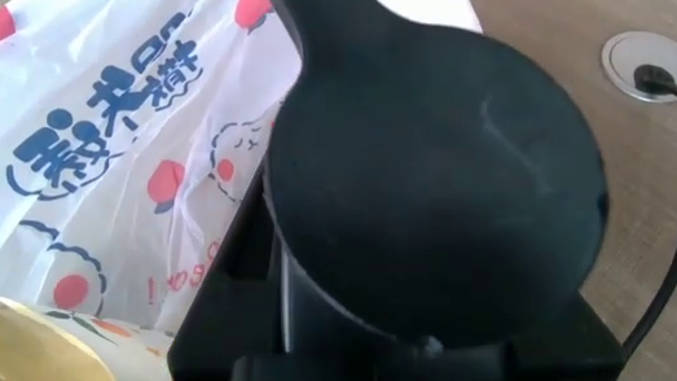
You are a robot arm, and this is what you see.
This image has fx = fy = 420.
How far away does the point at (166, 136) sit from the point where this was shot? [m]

0.220 m

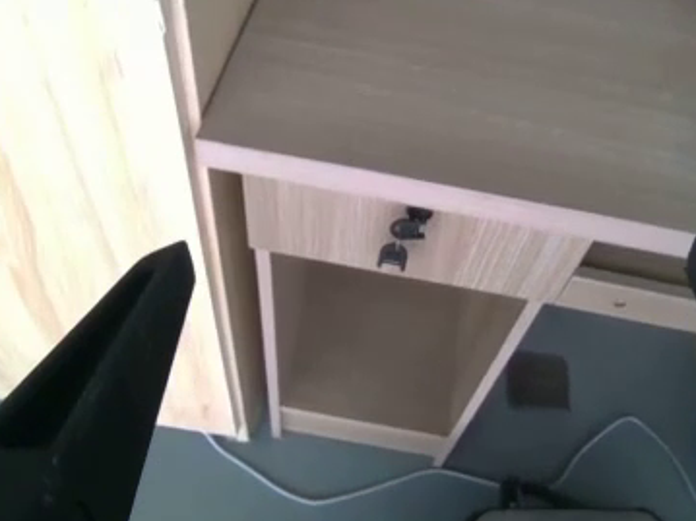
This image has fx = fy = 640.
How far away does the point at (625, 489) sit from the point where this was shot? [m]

1.058 m

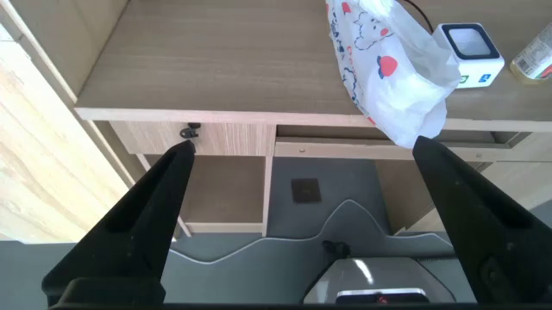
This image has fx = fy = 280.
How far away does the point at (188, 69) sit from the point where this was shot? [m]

0.500 m

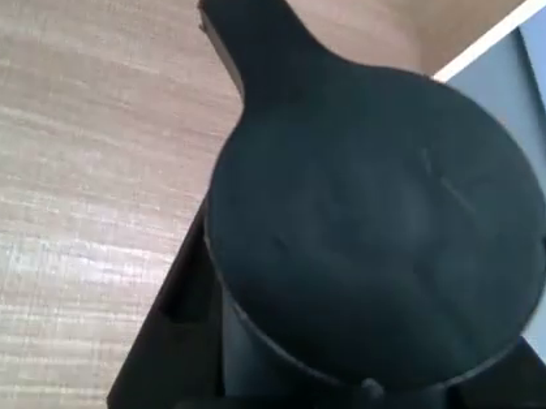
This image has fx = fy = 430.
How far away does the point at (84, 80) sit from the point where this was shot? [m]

0.256 m

